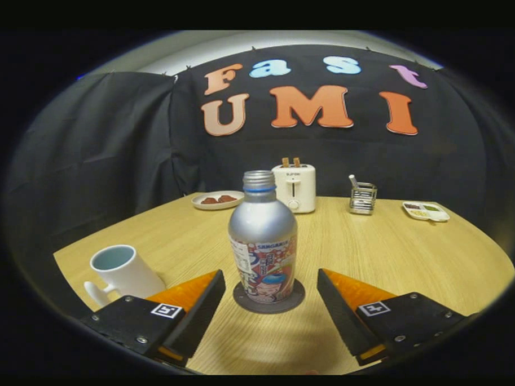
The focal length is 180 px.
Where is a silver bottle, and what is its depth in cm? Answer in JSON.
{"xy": [262, 226], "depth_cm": 15.7}
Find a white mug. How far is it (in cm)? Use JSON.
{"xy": [128, 276], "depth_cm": 15.5}
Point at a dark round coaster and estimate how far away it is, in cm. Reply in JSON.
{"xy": [259, 307], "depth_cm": 20.2}
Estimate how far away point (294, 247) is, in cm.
18.0
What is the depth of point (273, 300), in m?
0.204
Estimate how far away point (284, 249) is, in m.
0.168
